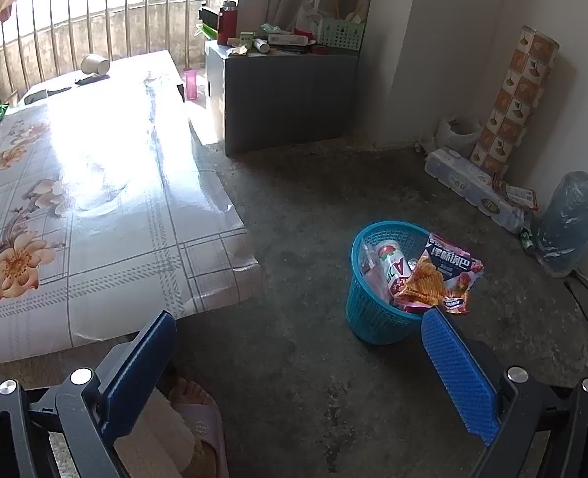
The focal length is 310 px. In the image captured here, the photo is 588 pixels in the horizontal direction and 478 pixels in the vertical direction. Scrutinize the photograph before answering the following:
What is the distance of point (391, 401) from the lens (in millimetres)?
600

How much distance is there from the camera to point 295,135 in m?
1.228

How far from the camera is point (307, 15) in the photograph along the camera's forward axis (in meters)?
1.007

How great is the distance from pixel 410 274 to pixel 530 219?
862 millimetres

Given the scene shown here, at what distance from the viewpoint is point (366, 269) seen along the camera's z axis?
0.634 meters

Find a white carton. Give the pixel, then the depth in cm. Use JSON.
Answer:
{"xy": [391, 265], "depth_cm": 61.3}

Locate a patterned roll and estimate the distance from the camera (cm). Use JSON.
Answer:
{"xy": [515, 99], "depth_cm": 89.4}

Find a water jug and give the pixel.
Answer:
[570, 218]

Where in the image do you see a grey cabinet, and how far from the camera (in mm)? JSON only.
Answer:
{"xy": [285, 99], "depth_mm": 1072}

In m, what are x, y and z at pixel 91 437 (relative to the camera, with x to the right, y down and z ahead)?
(-0.044, 0.044, 0.045)

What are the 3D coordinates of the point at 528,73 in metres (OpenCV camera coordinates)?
(0.918, -0.634, 0.794)

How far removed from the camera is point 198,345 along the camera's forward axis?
0.657m

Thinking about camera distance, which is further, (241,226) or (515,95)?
(515,95)

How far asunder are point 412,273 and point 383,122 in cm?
90.4

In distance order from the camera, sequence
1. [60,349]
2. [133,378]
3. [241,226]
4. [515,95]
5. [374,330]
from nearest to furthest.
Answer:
[133,378] < [60,349] < [241,226] < [374,330] < [515,95]

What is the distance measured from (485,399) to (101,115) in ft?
1.820

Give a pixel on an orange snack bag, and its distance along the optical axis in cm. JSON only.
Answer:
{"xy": [439, 280], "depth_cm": 54.2}

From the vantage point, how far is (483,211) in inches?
43.33

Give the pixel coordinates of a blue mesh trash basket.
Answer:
(374, 317)

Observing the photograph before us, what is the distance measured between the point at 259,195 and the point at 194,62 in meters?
1.655

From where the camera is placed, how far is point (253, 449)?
509 millimetres

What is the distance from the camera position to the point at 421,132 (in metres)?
1.343

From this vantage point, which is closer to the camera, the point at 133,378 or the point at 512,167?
the point at 133,378
